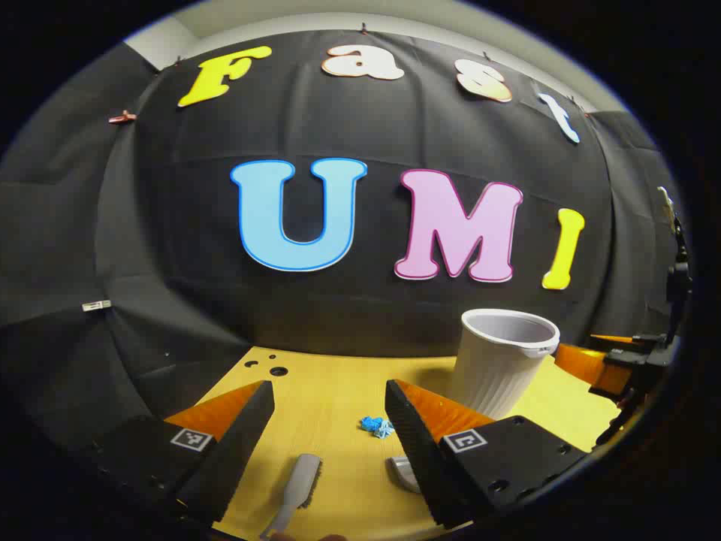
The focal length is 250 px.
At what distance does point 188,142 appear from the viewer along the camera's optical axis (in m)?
0.446

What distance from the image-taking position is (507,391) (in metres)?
0.341

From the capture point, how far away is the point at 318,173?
1.666ft

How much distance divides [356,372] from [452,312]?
0.336m

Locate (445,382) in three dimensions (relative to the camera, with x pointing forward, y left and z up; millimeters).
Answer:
(584, -251, -352)

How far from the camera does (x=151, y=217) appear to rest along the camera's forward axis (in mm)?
497

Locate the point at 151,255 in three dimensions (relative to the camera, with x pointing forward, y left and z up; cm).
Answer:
(51.3, 61.6, 5.8)

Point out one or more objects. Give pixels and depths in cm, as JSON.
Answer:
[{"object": "desk", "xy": [332, 384], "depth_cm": 56.8}]

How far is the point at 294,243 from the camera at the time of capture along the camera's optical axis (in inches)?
21.90

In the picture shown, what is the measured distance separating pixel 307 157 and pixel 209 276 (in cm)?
44.7

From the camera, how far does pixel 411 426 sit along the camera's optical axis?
0.091 meters

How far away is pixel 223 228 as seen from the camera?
1.757ft

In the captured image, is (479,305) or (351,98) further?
(479,305)

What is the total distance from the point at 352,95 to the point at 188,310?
0.841 meters

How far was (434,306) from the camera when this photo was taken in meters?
0.640

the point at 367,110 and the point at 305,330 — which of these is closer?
the point at 367,110

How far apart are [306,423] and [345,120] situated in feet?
2.563

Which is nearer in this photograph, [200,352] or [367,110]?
[367,110]
